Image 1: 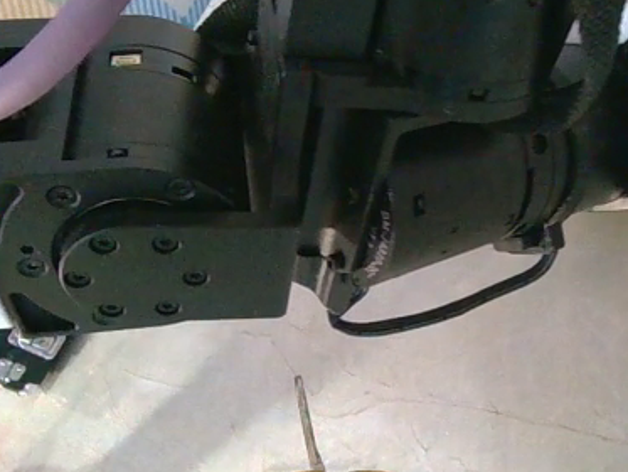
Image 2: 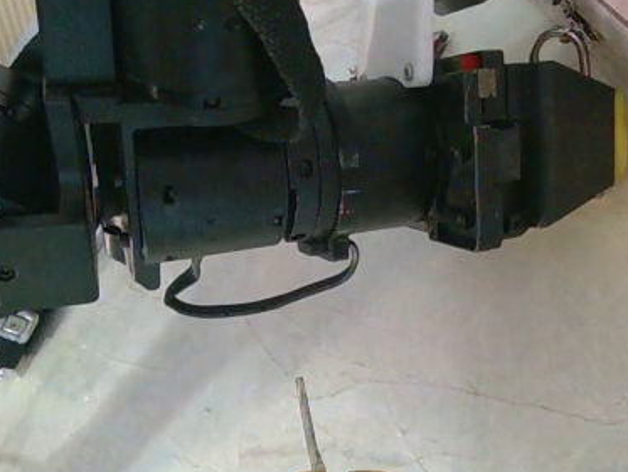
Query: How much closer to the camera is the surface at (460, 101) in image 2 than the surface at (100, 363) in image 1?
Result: 31.7 centimetres
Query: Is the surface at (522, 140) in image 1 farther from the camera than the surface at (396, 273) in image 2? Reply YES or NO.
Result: NO
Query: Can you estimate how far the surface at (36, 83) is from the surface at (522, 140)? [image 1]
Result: 12.3 centimetres
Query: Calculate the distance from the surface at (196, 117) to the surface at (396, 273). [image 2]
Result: 18.7 centimetres
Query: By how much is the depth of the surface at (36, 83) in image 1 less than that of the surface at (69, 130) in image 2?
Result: 5.8 centimetres
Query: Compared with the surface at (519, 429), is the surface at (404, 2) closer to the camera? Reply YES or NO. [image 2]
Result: YES
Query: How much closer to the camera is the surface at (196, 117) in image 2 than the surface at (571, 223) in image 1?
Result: 13.8 centimetres
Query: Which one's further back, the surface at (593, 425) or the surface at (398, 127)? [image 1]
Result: The surface at (593, 425)
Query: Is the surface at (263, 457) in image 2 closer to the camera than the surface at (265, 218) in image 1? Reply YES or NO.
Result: NO
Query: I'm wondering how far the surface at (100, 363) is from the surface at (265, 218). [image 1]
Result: 43.0 centimetres
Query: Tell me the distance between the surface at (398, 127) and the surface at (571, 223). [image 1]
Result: 20.3 centimetres
